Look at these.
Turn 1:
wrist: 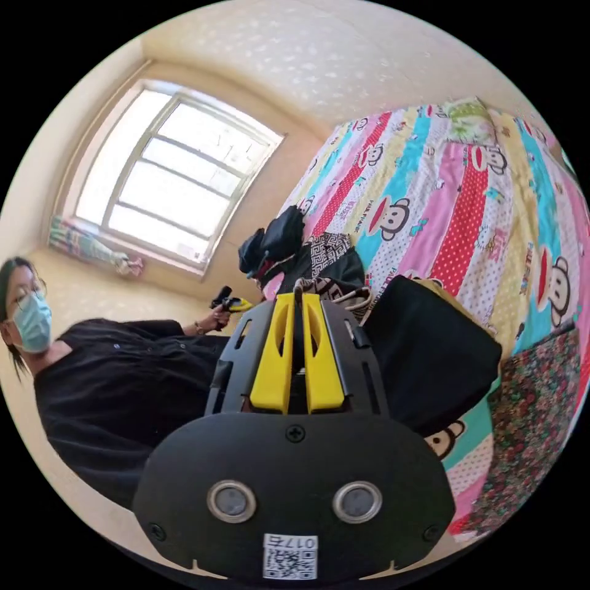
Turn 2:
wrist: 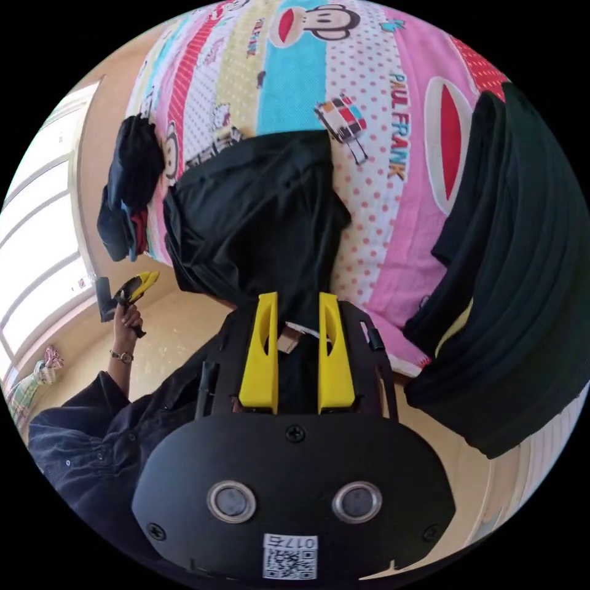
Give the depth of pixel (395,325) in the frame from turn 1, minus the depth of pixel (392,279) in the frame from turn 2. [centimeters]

10.3

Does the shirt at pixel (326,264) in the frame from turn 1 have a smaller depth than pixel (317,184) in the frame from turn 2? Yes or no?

no

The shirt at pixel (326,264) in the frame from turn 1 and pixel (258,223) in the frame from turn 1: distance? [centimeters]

139.2

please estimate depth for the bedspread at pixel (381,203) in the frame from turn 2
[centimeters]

19.1

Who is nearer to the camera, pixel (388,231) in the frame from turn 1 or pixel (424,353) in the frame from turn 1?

pixel (424,353) in the frame from turn 1

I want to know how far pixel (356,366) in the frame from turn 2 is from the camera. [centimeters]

7.0

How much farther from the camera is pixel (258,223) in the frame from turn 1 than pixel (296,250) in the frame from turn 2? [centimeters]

160.0

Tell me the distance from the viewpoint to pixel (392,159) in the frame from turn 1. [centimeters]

63.7

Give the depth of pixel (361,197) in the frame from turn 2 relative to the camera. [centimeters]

20.1

